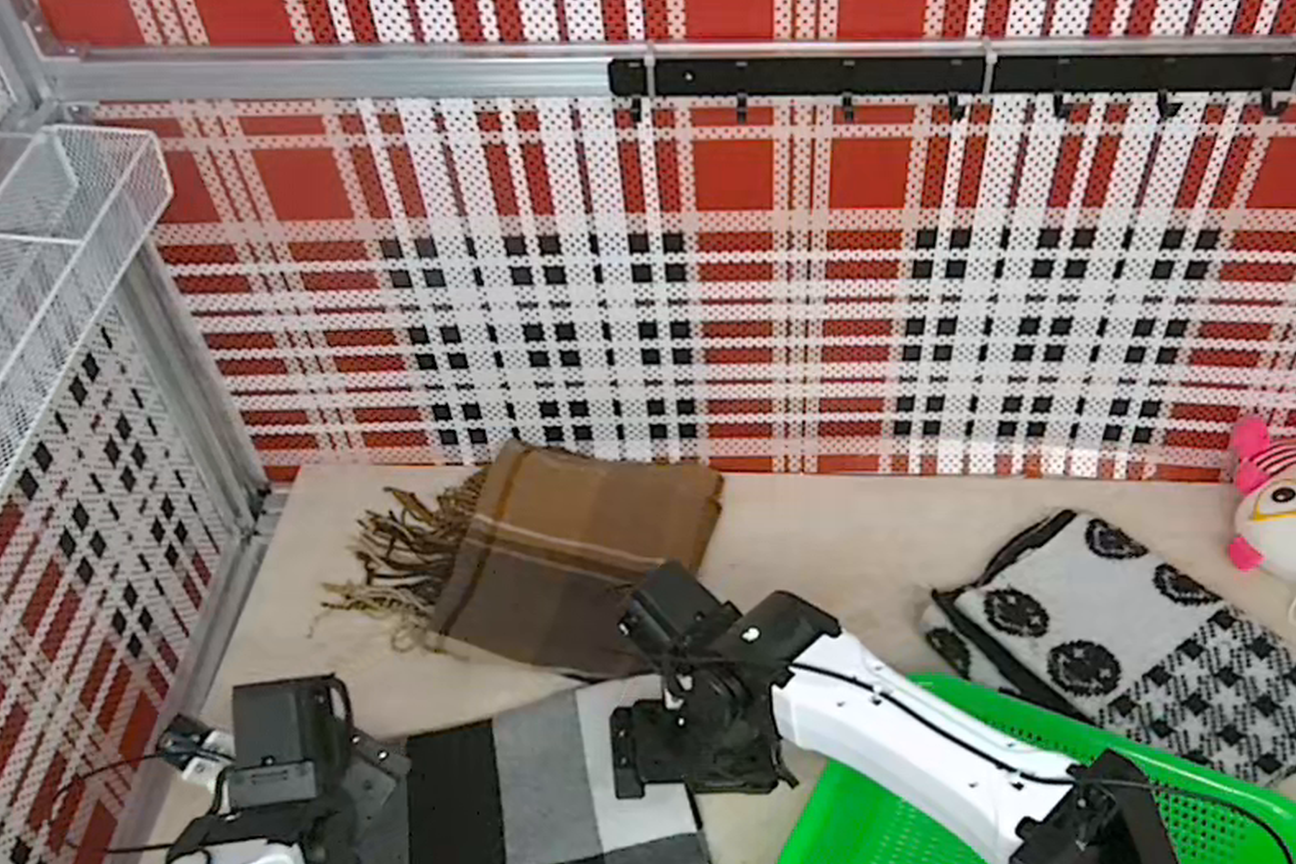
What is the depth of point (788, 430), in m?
1.26
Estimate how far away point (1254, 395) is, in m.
1.20
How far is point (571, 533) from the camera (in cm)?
117.1
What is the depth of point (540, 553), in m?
1.16
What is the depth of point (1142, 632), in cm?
106.7
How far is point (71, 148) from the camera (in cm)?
91.5
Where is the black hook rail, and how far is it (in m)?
(848, 81), 0.899 m
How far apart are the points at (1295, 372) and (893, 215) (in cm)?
44.2
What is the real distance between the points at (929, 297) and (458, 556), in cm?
50.8
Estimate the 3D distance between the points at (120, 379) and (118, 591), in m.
0.19
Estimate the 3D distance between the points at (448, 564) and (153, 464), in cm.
28.5
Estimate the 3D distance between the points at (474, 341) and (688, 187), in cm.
27.2
